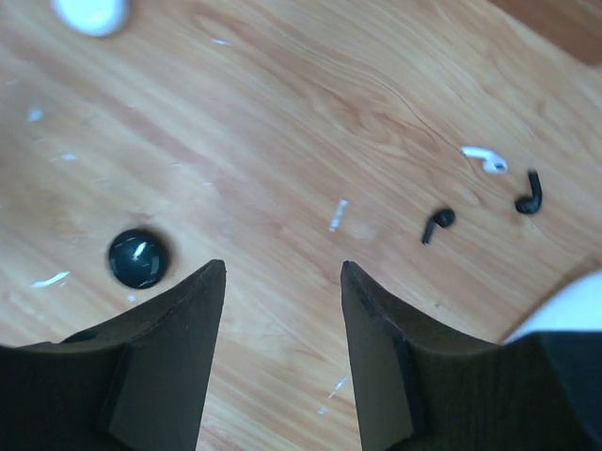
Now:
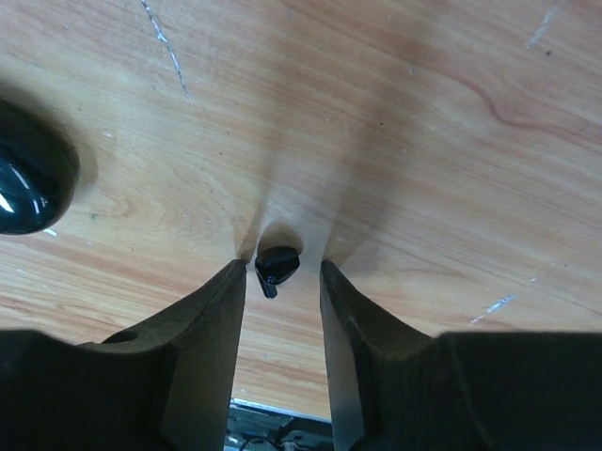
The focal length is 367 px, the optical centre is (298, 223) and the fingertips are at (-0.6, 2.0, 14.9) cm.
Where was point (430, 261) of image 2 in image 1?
[306, 346]
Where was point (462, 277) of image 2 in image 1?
[321, 359]
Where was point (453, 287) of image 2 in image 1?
[317, 366]
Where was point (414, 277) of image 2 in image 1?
[298, 356]
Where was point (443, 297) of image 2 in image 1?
[313, 373]
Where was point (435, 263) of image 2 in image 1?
[308, 347]
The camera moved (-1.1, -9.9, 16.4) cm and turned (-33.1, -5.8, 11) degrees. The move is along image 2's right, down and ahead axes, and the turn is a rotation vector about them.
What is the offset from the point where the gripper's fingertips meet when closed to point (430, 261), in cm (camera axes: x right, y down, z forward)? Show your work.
Match in image 1: (306, 346)
Lens distortion: small
Without the rotation = (306, 346) rotated by (33.1, 5.8, -11) degrees = (346, 121)
Shift in y = 121 − 261 = -140 px
Pixels from centre = 121 − 223 = -102 px
Depth = (focal length × move down − pixels from centre × move ahead) / shift = (367 × (-9.9) − (-102) × 16.4) / (-140) = (-3633.3 − (-1672.8)) / (-140) = -1960.5 / (-140) = 14.0 cm
Right of the camera = (x − centre x) × depth / focal length = (430 − 298) × 14.0 / 367 = 5.0 cm
Down from the camera = (y − centre y) × depth / focal length = (261 − 223) × 14.0 / 367 = 1.4 cm
Offset = (right, down, depth) − fingertips = (5.0, 1.4, 14.0) − (-0.6, 2.0, 14.9) = (5.6, -0.6, -0.9) cm
Would the fingertips close on that exact spot? no
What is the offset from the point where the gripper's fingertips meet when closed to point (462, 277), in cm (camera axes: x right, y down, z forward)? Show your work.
Match in image 1: (321, 359)
Lens distortion: small
Without the rotation = (321, 359) rotated by (33.1, 5.8, -11) degrees = (363, 131)
Shift in y = 131 − 277 = -146 px
Pixels from centre = 131 − 223 = -92 px
Depth = (focal length × move down − pixels from centre × move ahead) / shift = (367 × (-9.9) − (-92) × 16.4) / (-146) = (-3633.3 − (-1508.8)) / (-146) = -2124.5 / (-146) = 14.6 cm
Right of the camera = (x − centre x) × depth / focal length = (462 − 298) × 14.6 / 367 = 6.5 cm
Down from the camera = (y − centre y) × depth / focal length = (277 − 223) × 14.6 / 367 = 2.1 cm
Offset = (right, down, depth) − fingertips = (6.5, 2.1, 14.6) − (-0.6, 2.0, 14.9) = (7.1, 0.1, -0.3) cm
Would the fingertips close on that exact spot? no
